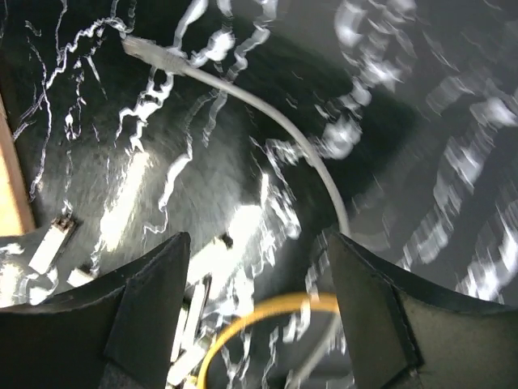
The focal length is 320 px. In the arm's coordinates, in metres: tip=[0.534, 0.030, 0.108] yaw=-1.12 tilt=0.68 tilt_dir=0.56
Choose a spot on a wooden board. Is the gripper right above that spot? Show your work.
Wooden board: at (17, 220)
Spot straight below the gripper: (271, 200)
Gap right in the image ≈ -0.207 m
Gap up in the image ≈ -0.019 m
Image right, in the arm's axes = (cos(yaw), sin(yaw)) = (cos(-1.12), sin(-1.12)) = (0.436, -0.900)
Image up, in the arm's axes = (-sin(yaw), cos(yaw)) = (0.900, 0.436)
Move = gap right · image right + gap up · image up = -0.207 · (0.436, -0.900) + (-0.019) · (0.900, 0.436) = (-0.107, 0.178) m
Goal = tip + move = (0.534, 0.030) + (-0.107, 0.178) = (0.427, 0.208) m
Distance to move = √((-0.107)² + 0.178²) = 0.208 m
Lined up (within 0.02 m)? 0.208 ≥ 0.02, so no
